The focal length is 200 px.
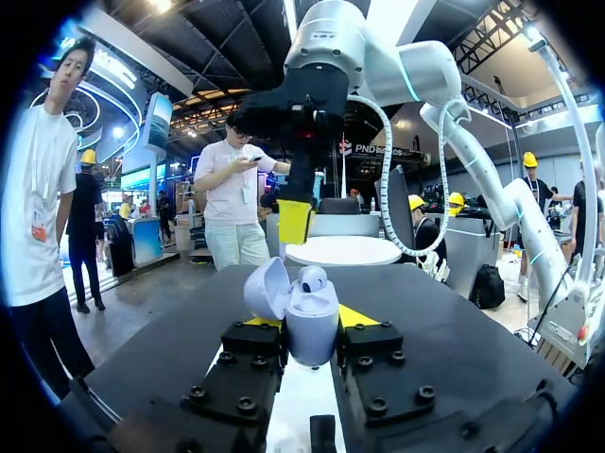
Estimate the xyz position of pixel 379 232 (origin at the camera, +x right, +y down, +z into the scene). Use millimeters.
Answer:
(526, 13, 1481)

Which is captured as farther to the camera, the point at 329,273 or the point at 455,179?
the point at 455,179

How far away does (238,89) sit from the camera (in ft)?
12.972

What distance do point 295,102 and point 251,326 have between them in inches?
6.67

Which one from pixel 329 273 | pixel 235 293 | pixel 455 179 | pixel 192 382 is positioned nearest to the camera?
pixel 192 382

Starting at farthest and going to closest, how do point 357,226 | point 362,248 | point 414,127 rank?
point 414,127
point 357,226
point 362,248

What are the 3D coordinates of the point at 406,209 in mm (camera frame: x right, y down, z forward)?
(489, -109, 948)

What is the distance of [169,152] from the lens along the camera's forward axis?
4707 mm

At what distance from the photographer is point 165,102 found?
2174mm

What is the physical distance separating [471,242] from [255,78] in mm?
4992

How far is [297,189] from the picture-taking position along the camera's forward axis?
0.152 meters

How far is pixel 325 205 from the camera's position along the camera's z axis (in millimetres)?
1359

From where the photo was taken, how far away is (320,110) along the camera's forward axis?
147 mm

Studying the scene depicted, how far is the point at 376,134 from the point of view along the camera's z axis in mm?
5696

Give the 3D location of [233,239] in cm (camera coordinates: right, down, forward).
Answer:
(-42.8, 4.5, 102.8)

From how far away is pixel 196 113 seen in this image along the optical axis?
4.243 m

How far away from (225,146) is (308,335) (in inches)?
45.01

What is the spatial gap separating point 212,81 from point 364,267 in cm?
534.6

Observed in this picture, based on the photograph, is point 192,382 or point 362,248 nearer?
point 192,382

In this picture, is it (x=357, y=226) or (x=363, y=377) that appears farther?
(x=357, y=226)

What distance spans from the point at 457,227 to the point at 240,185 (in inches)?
76.24

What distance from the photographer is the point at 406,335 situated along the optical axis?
26.6cm

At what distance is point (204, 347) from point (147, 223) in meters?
2.940
